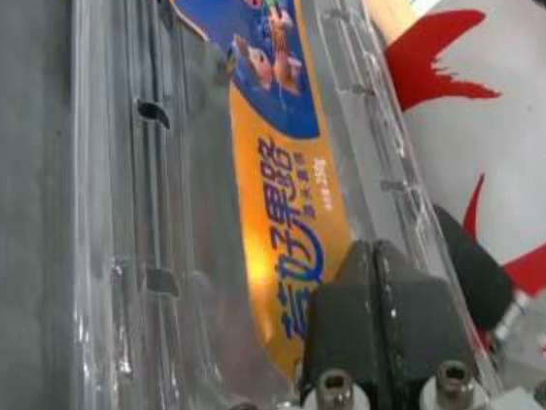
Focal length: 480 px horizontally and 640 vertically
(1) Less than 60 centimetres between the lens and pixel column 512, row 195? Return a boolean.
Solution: True
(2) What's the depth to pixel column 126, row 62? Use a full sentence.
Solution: From the lens, pixel column 126, row 62 is about 15.9 centimetres away.
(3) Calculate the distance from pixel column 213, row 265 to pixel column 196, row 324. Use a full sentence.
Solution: The distance from pixel column 213, row 265 to pixel column 196, row 324 is 1.6 centimetres.
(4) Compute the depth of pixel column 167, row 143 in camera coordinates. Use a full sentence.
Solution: The camera sees pixel column 167, row 143 at a depth of 15.4 centimetres.
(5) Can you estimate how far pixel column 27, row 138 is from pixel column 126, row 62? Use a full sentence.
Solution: Pixel column 126, row 62 and pixel column 27, row 138 sit about 4.0 centimetres from each other.
